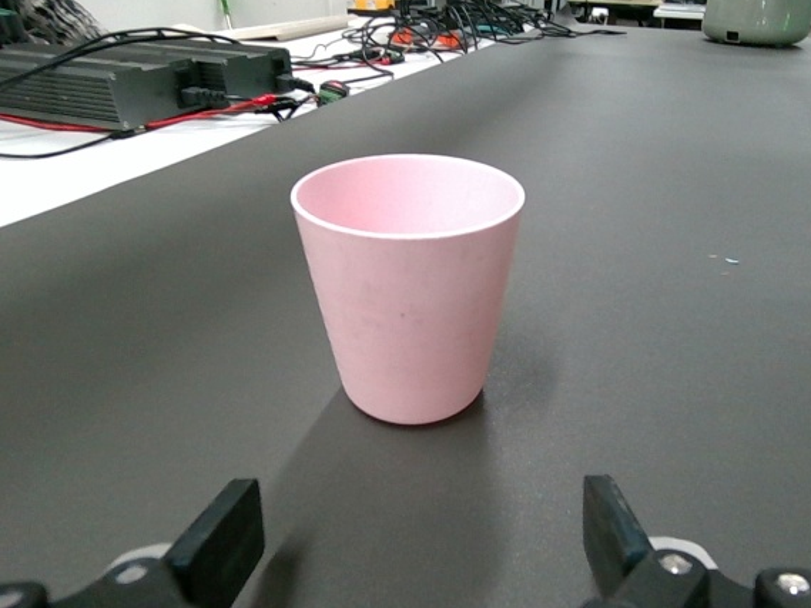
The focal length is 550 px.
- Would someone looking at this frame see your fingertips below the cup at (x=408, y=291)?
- yes
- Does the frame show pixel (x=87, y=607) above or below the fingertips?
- below
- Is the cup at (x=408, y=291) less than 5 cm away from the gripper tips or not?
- no
